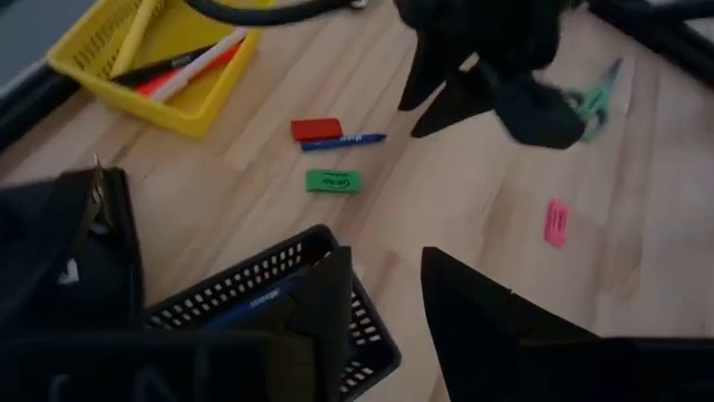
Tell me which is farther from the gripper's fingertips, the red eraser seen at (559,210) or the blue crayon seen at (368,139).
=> red eraser
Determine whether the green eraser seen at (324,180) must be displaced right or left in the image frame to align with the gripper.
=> right
